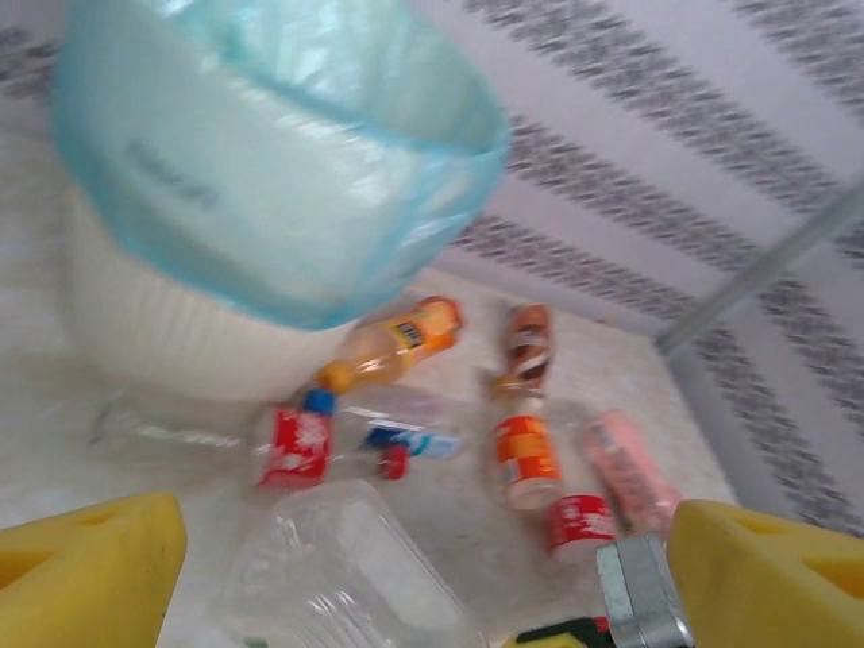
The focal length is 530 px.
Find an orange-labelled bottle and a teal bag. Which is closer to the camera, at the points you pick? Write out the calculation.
Orange-labelled bottle: pixel (523, 459), depth ≈ 53.1 cm
Teal bag: pixel (270, 176), depth ≈ 24.3 cm
Comparison: 24.3 < 53.1
Closer to the camera: teal bag
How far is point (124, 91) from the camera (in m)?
0.23
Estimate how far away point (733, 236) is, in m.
0.84
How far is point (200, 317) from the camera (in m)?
0.32
